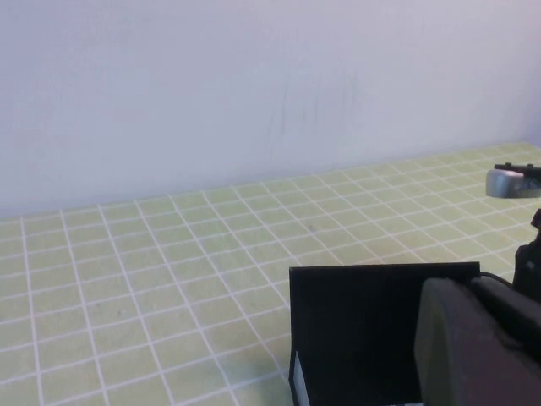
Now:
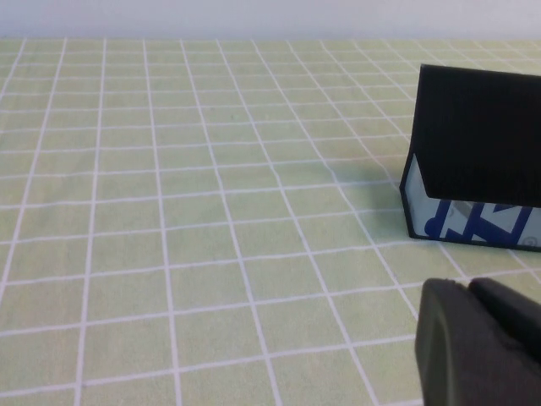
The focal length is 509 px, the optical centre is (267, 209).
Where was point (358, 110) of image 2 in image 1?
[244, 279]
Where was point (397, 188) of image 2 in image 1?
[286, 380]
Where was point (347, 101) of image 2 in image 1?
[233, 268]
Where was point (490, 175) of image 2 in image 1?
[365, 370]
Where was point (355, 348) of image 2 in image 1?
out of view
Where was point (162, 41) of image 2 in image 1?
[42, 218]
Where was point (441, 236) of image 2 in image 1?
out of view
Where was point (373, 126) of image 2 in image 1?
[259, 299]
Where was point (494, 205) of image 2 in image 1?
out of view
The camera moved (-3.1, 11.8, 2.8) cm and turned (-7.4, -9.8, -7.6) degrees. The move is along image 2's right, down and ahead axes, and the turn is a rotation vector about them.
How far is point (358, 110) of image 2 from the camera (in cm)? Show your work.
Same point in image 1: (244, 279)
Lens distortion: small
With the camera's turn undone = (244, 279) rotated by (7.4, 9.8, 7.6) degrees = (326, 215)
Parallax in y = 215 - 110 = 105 px
Pixels from centre = 215 - 209 = 6 px
Depth = (focal length · move down - pixels from centre · move ahead) / parallax = (509 · 11.8 - 6 · 2.8) / 105 = (6006.2 - 16.8) / 105 = 5989.4 / 105 = 57.0 cm
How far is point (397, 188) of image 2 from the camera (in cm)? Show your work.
Same point in image 1: (286, 380)
Lens distortion: small
With the camera's turn undone = (286, 380) rotated by (7.4, 9.8, 7.6) degrees = (354, 319)
Parallax in y = 319 - 188 = 131 px
Pixels from centre = 319 - 209 = 110 px
Depth = (focal length · move down - pixels from centre · move ahead) / parallax = (509 · 11.8 - 110 · 2.8) / 131 = (6006.2 - 308) / 131 = 5698.2 / 131 = 43.5 cm
